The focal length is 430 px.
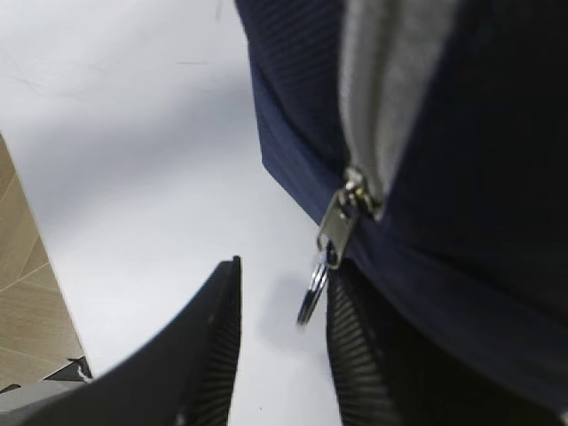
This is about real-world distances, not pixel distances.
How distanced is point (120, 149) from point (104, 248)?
0.178 feet

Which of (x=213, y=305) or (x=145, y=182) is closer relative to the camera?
(x=213, y=305)

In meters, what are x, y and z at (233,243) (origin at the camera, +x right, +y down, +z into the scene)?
(-0.023, 0.021, 0.194)

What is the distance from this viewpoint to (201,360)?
0.072m

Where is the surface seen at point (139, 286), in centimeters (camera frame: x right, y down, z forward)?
(-6.4, 3.9, 19.1)

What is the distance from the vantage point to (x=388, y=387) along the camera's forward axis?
6.4 centimetres

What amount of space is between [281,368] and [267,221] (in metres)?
0.062

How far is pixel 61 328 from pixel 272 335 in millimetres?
1093

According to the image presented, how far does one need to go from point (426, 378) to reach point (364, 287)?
33mm

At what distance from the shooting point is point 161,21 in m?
0.263

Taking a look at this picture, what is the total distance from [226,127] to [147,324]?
0.332 feet

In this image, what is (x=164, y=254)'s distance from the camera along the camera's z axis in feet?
0.645

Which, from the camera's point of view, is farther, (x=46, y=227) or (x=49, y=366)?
(x=49, y=366)

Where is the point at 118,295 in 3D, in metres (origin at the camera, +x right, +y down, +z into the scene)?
(-0.073, 0.043, 0.190)

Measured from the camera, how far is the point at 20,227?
1223mm

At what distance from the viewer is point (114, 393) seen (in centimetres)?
6.2

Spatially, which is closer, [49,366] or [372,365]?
[372,365]

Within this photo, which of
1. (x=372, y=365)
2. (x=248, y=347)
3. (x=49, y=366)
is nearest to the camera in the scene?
(x=372, y=365)

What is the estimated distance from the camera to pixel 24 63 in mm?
263

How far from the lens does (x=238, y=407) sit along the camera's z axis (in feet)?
0.544

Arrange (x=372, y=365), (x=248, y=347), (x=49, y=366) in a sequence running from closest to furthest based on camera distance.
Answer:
(x=372, y=365)
(x=248, y=347)
(x=49, y=366)

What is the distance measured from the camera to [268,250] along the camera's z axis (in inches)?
7.51

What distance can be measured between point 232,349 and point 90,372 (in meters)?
0.108
